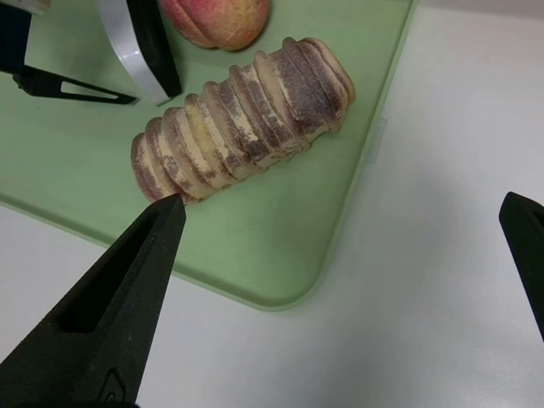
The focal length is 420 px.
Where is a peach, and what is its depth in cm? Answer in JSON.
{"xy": [218, 18], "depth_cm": 26.2}
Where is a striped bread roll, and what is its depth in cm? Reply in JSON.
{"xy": [258, 117], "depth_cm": 24.6}
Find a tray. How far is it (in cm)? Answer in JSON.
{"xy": [34, 152], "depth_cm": 34.5}
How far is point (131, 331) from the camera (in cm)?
8.4
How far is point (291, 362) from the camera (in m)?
0.25
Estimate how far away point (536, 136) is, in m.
0.24
